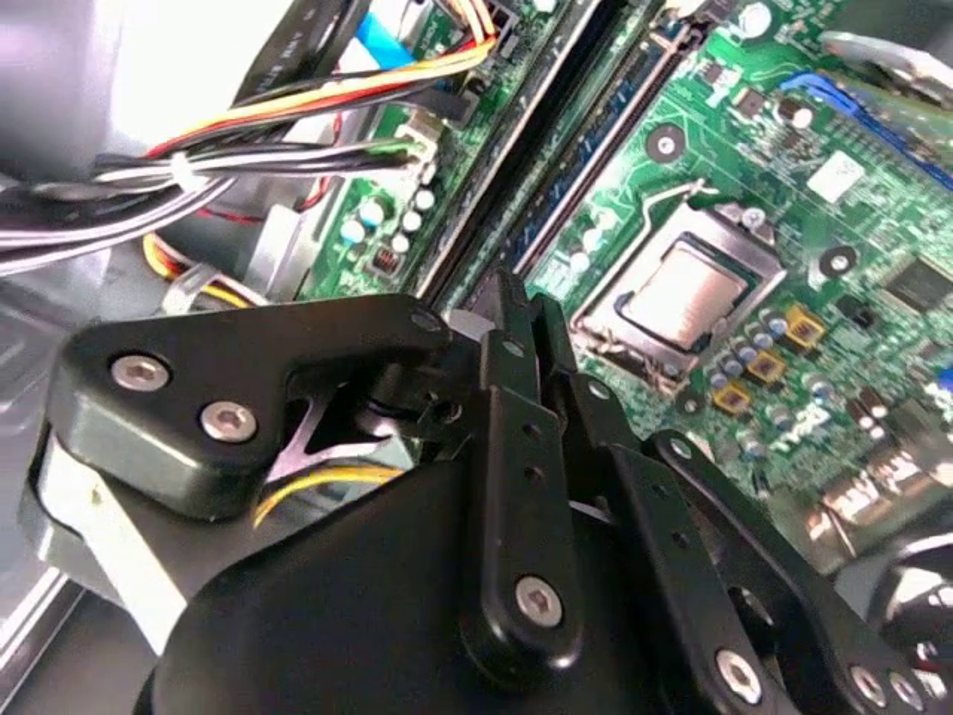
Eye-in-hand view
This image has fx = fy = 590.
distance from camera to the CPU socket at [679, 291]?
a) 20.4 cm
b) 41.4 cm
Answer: a
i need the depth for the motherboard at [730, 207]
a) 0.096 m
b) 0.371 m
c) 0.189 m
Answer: c
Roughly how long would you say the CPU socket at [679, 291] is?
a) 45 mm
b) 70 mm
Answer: b
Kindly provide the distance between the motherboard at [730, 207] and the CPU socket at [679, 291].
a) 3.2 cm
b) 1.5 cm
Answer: a
